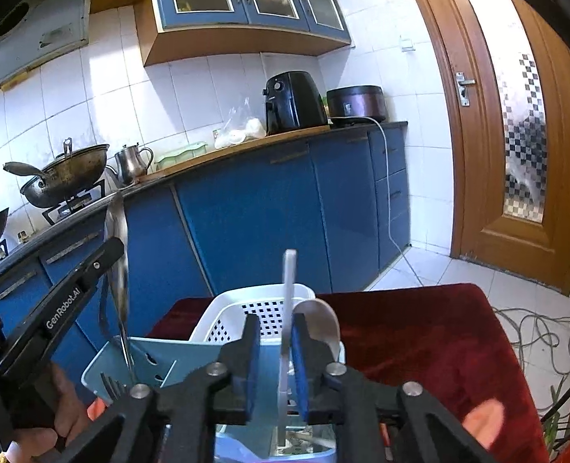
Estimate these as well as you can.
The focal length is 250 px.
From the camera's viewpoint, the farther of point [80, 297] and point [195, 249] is point [195, 249].
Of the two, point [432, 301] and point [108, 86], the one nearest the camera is point [432, 301].
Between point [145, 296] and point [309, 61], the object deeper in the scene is point [309, 61].
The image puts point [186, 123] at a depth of 39.9 in.
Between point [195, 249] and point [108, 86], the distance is 33.7 in.
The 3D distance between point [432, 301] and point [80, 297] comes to 15.6 in.
